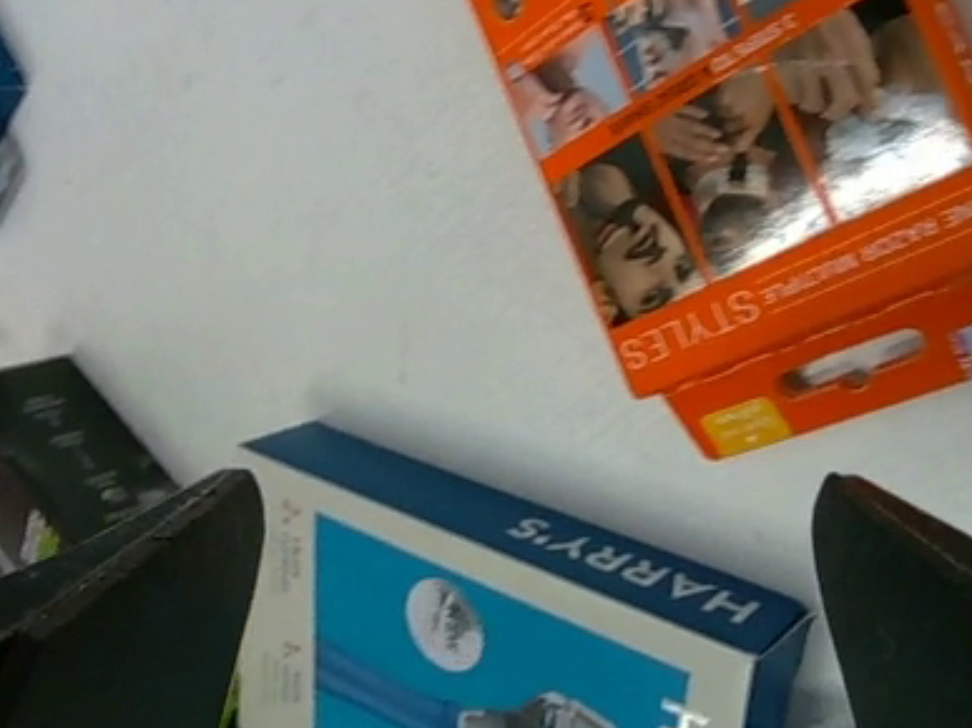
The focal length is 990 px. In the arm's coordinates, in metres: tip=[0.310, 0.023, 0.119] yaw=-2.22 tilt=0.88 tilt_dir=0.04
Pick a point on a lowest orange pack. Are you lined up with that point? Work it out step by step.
Lowest orange pack: pixel (762, 126)
Going straight down, the gripper lands at: (795, 354)
Gap right in the image ≈ -0.006 m
Gap up in the image ≈ 0.052 m
Image right, in the arm's axes = (cos(yaw), sin(yaw)) = (cos(-2.22), sin(-2.22)) = (-0.605, -0.797)
Image up, in the arm's axes = (-sin(yaw), cos(yaw)) = (0.797, -0.605)
Move = gap right × image right + gap up × image up = -0.006 × (-0.605, -0.797) + 0.052 × (0.797, -0.605) = (0.045, -0.027) m
Target = tip + move = (0.310, 0.023) + (0.045, -0.027) = (0.355, -0.004) m
Distance to move = √(0.045² + (-0.027)²) = 0.052 m
Lined up (within 0.02 m)? 0.052 ≥ 0.02, so no
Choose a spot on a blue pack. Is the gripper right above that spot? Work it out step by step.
Blue pack: pixel (551, 696)
Going straight down, the gripper lands at: (795, 354)
Gap right in the image ≈ -0.053 m
Gap up in the image ≈ -0.098 m
Image right, in the arm's axes = (cos(yaw), sin(yaw)) = (cos(-2.22), sin(-2.22)) = (-0.605, -0.797)
Image up, in the arm's axes = (-sin(yaw), cos(yaw)) = (0.797, -0.605)
Move = gap right × image right + gap up × image up = -0.053 × (-0.605, -0.797) + (-0.098) × (0.797, -0.605) = (-0.046, 0.102) m
Target = tip + move = (0.310, 0.023) + (-0.046, 0.102) = (0.264, 0.125) m
Distance to move = √((-0.046)² + 0.102²) = 0.112 m
Lined up (within 0.02 m)? 0.112 ≥ 0.02, so no
